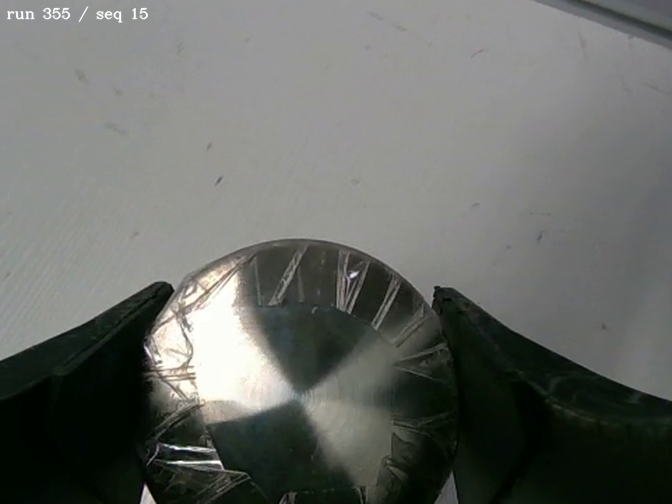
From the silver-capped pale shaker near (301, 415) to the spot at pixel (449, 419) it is 2.8 cm.
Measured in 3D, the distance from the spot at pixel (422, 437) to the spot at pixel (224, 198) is 21.5 cm.
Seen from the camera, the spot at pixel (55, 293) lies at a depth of 27.4 cm.
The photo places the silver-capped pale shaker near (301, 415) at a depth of 9.5 cm.
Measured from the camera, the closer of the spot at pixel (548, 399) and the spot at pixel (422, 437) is the spot at pixel (548, 399).
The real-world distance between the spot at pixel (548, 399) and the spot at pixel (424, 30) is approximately 29.8 cm.
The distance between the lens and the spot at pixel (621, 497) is 5.7 cm.
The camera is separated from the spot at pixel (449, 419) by 10.3 cm.
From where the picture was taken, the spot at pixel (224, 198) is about 29.2 cm away.
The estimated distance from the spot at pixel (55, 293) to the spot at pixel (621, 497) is 27.6 cm.
